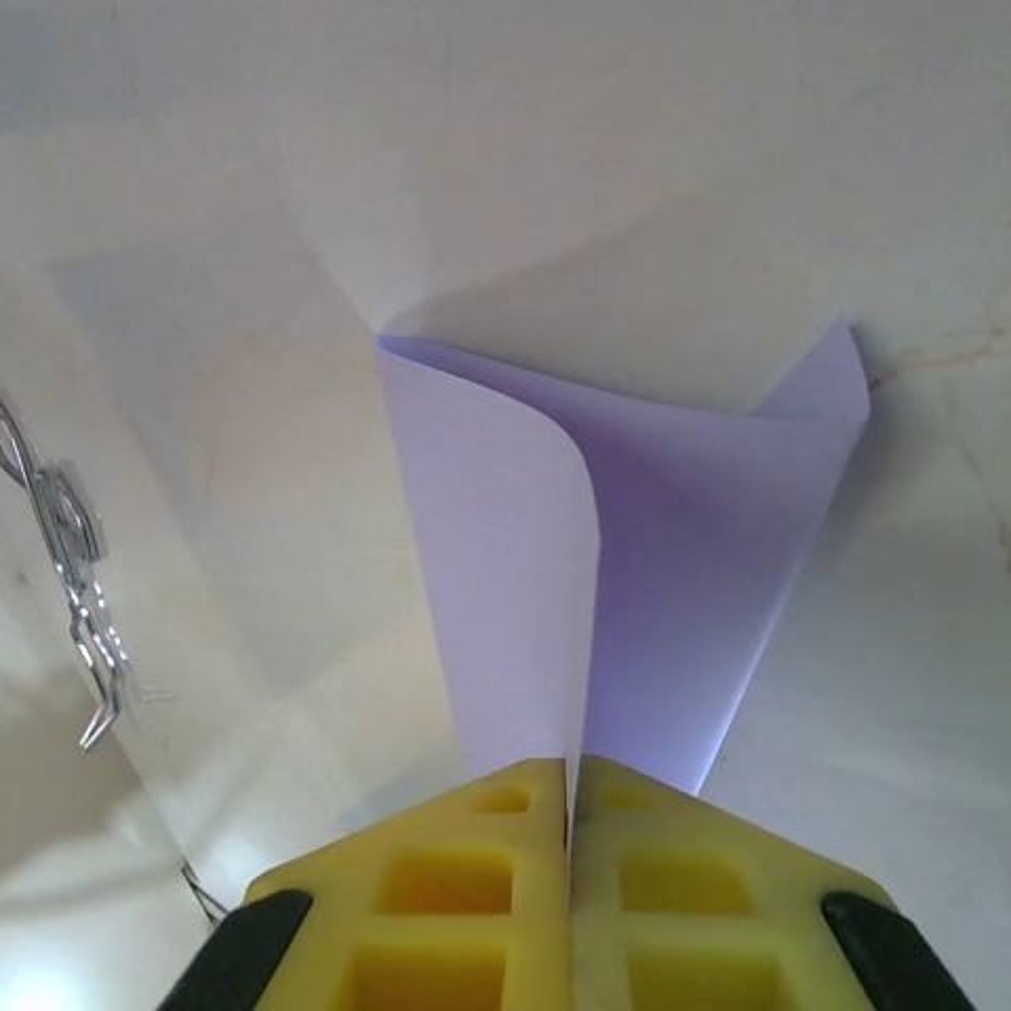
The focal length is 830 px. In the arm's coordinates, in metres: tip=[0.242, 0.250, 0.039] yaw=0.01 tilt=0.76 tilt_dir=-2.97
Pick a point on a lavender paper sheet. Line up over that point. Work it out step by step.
Lavender paper sheet: pixel (613, 542)
Spot straight below the gripper: (696, 687)
Gap right in the image: about -0.015 m
Gap up in the image: about 0.016 m
Image right, in the arm's axes = (cos(yaw), sin(yaw)) = (cos(0.01), sin(0.01)) = (1.000, 0.010)
Image up, in the arm's axes = (-sin(yaw), cos(yaw)) = (-0.010, 1.000)
Move = gap right * image right + gap up * image up = -0.015 * (1.000, 0.010) + 0.016 * (-0.010, 1.000) = (-0.015, 0.016) m
Goal = tip + move = (0.242, 0.250) + (-0.015, 0.016) = (0.227, 0.266) m
Distance to move = sqrt((-0.015)^2 + 0.016^2) = 0.022 m
Lined up before the move (within 0.02 m)? 0.022 >= 0.02, so no
